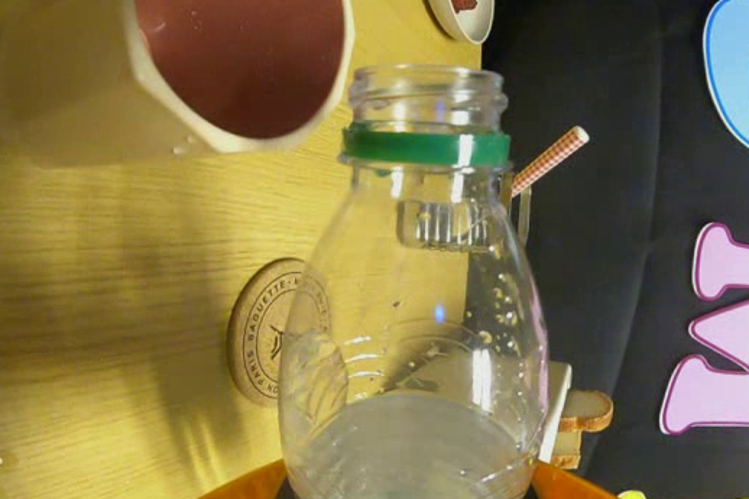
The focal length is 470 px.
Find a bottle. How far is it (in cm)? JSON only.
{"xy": [412, 379], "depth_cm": 9.1}
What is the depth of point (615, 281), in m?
0.595
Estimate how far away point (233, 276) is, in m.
0.217
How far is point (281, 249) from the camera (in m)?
0.247
